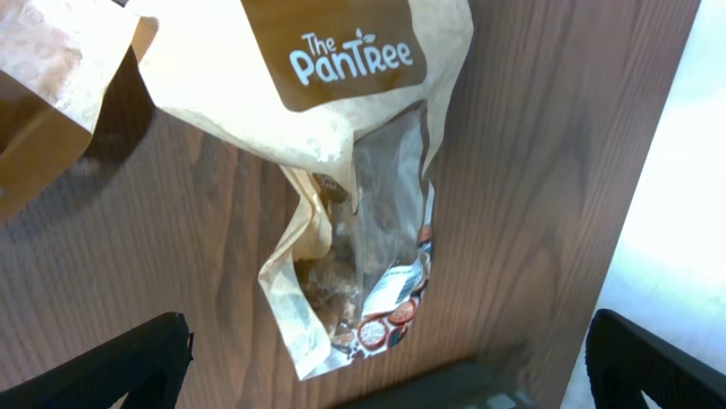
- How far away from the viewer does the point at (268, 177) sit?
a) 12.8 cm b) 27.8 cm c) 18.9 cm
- c)
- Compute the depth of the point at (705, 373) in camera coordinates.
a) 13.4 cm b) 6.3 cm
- b)
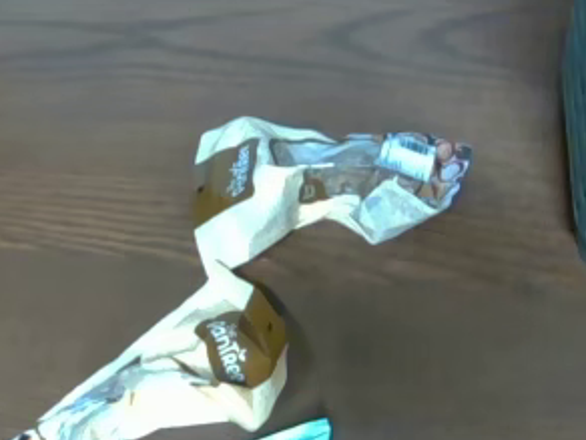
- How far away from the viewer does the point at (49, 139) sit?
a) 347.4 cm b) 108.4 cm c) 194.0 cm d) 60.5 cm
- d)
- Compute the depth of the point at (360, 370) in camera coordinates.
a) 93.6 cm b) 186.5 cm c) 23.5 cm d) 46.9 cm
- d)
